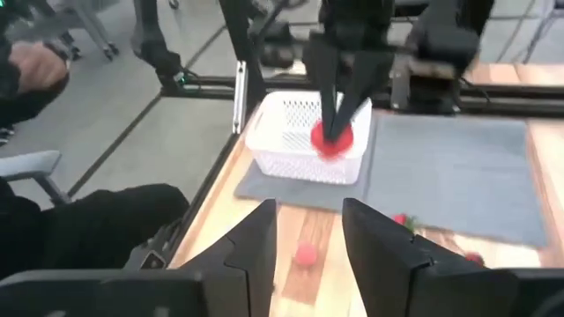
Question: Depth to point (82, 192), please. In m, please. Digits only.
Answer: 1.693

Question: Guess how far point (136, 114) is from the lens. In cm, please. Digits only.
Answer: 214.2

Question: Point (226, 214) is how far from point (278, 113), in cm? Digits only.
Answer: 21.6

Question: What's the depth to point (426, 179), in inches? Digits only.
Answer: 18.0

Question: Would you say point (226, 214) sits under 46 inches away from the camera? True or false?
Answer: True.

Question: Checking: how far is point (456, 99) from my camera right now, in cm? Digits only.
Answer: 54.0

